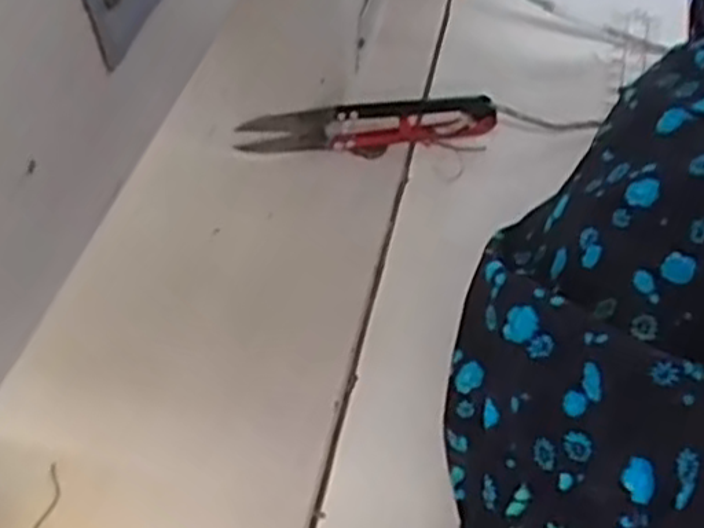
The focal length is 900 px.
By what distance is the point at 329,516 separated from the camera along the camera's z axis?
0.950 ft

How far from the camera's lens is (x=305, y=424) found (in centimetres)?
31.0

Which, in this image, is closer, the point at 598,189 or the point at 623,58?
the point at 598,189

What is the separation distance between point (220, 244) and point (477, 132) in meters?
0.117

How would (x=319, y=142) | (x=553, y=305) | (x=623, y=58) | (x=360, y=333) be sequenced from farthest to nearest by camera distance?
(x=623, y=58) → (x=319, y=142) → (x=360, y=333) → (x=553, y=305)

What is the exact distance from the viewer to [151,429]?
307 mm

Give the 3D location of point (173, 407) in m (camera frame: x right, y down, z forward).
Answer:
(-0.062, 0.050, 0.314)

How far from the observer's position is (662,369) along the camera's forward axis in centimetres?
22.7

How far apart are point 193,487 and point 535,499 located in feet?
0.394

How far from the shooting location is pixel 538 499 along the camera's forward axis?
23.2cm

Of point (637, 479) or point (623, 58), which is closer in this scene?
point (637, 479)

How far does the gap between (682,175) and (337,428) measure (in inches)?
5.40

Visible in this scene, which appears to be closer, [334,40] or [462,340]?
[462,340]

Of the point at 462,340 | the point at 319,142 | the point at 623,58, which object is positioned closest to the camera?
the point at 462,340

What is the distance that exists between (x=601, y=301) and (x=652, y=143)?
64mm

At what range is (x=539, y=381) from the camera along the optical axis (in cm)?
24.3

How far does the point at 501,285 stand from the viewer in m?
0.263

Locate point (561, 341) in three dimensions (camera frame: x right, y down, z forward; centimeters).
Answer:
(5.6, 2.1, 24.5)

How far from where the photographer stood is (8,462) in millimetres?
291

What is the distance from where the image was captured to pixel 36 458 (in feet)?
0.962

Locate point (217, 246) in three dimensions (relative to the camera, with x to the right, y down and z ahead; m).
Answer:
(-0.052, -0.007, 0.349)

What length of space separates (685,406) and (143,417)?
6.95 inches

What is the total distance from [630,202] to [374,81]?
6.60 inches
